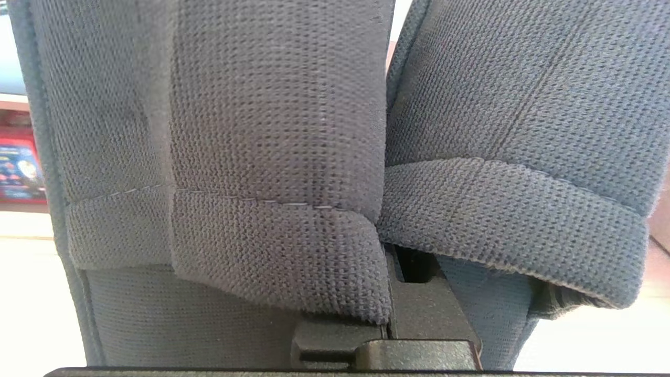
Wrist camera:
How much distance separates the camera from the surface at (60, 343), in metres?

0.703 metres

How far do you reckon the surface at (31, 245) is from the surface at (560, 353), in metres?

1.319 metres

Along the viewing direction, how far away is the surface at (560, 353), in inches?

31.7 inches

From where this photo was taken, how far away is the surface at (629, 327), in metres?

0.877 metres

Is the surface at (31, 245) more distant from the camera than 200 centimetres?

no

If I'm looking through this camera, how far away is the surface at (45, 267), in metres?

0.833 metres

